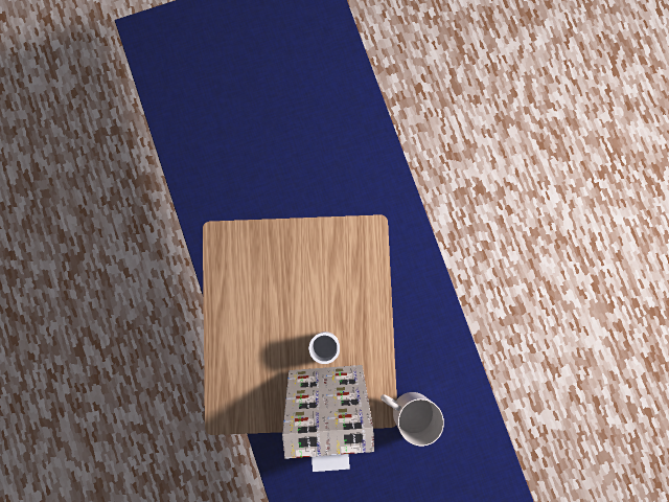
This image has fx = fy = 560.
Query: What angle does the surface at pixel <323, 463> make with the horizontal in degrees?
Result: About 0 degrees.
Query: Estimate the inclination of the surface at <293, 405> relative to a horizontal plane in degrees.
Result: About 68 degrees.
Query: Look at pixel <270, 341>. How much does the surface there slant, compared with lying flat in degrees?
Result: About 0 degrees.
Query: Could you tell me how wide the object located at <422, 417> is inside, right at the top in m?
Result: About 0.083 meters.
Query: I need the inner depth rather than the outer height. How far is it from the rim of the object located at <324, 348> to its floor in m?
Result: About 0.087 meters.
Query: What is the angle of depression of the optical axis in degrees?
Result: About 83 degrees.
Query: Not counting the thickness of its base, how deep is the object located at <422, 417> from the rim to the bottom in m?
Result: About 0.102 meters.
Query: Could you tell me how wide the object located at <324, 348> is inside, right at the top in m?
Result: About 0.049 meters.
